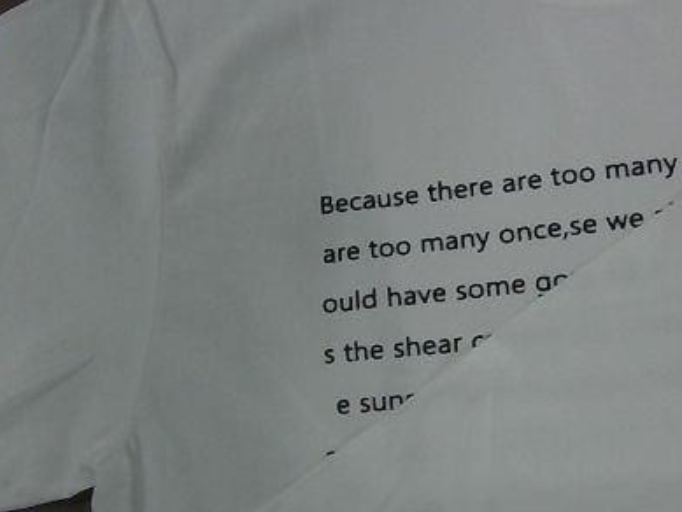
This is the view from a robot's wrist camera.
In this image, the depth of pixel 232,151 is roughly 38.8 centimetres.
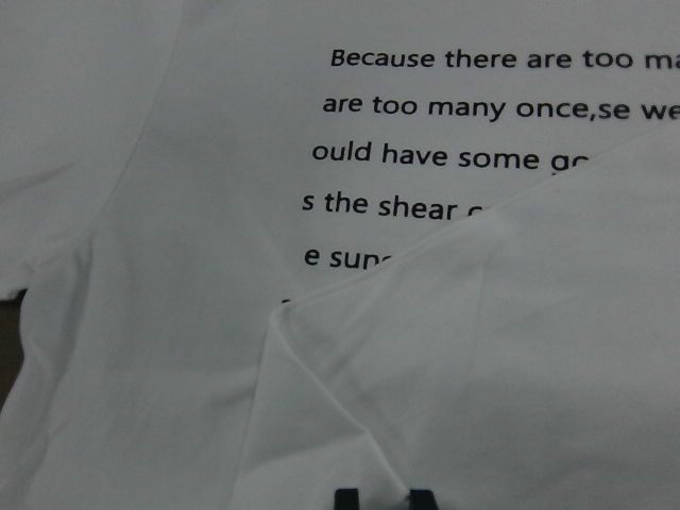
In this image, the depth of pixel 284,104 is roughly 21.7 centimetres.
